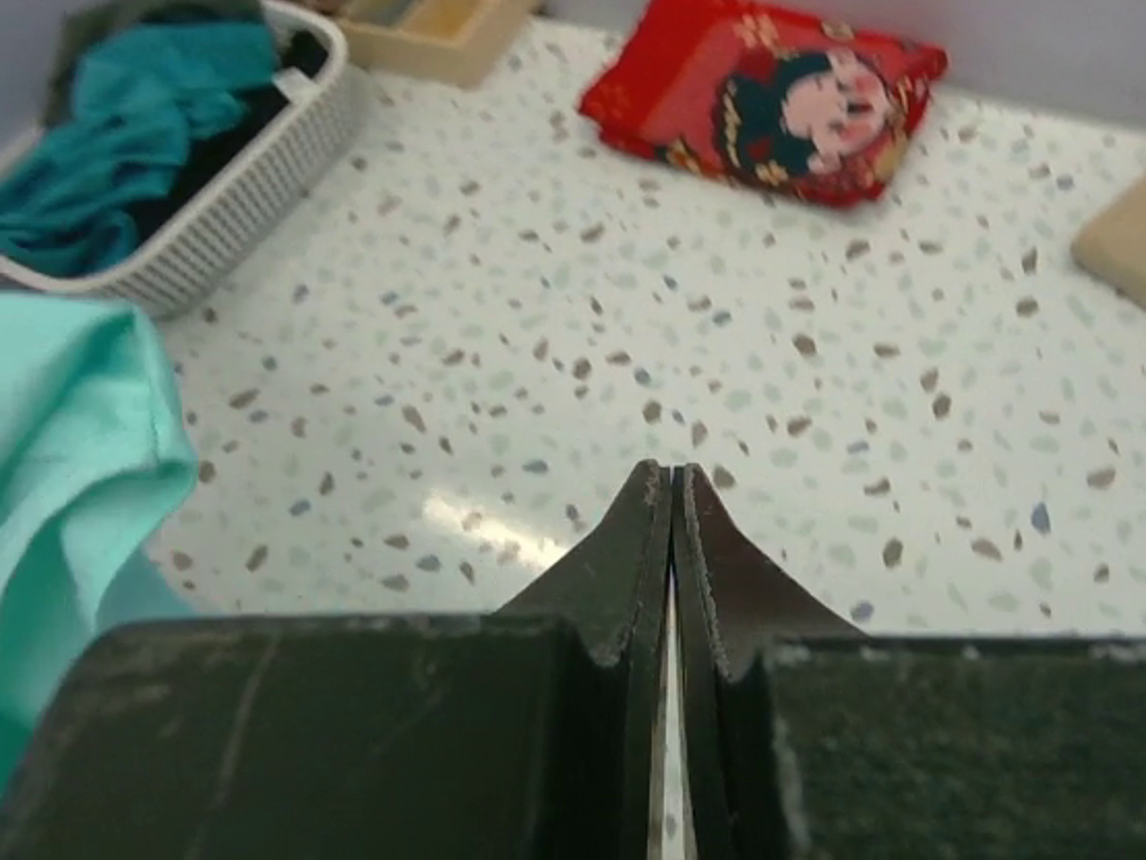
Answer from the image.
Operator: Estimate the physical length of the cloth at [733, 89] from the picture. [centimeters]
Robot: Probably 27.6 centimeters.
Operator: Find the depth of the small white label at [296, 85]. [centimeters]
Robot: Depth: 75.8 centimeters.
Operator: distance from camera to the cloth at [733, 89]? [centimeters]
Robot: That's 72.1 centimeters.
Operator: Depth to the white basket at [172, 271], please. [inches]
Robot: About 27.2 inches.
